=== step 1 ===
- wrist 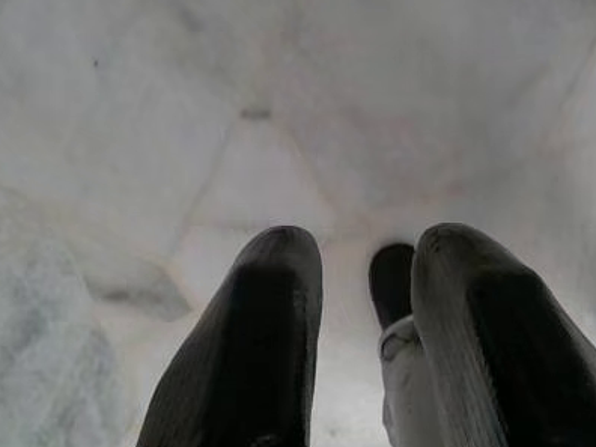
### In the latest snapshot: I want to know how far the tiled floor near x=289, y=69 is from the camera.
Around 66.9 cm.

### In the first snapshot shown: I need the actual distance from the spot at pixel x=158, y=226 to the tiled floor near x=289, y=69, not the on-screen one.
Estimated: 22.9 cm.

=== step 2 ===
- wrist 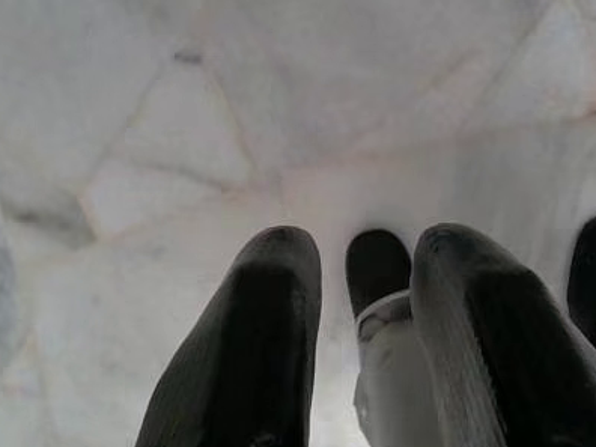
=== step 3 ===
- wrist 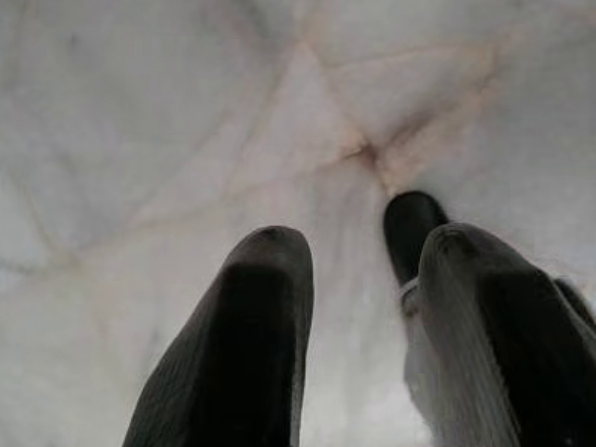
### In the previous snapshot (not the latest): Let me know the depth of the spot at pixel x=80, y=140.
It's 70.3 cm away.

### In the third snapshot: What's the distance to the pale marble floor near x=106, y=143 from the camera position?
71.0 cm or so.

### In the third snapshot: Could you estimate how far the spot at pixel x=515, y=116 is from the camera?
About 61.1 cm.

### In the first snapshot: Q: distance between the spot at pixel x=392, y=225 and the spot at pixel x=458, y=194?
I'd say 7.7 cm.

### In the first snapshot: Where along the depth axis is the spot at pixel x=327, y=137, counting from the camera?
Its depth is about 66.5 cm.

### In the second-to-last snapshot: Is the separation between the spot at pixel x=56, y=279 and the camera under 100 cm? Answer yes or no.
Yes

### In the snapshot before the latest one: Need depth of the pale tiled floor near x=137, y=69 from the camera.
About 69.1 cm.

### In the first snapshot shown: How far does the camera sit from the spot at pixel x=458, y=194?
About 64.3 cm.

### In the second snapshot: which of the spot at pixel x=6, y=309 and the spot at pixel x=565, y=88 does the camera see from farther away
The spot at pixel x=6, y=309, it's more distant.

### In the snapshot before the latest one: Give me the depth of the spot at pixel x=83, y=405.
Around 71.3 cm.

